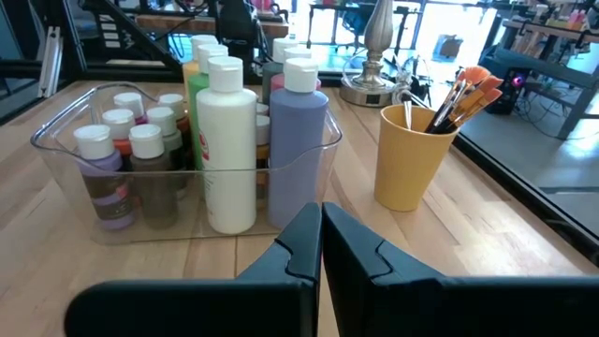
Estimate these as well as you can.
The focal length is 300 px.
If the arm picks up the white bottle @ (x=226, y=101) and sets it down on the matte yellow-orange cup, is its sideways motion in the image rightward? -> yes
If the matte yellow-orange cup and the lilac bottle @ (x=298, y=103) traded places, would the matte yellow-orange cup end up to the left or right of the lilac bottle @ (x=298, y=103)? -> left
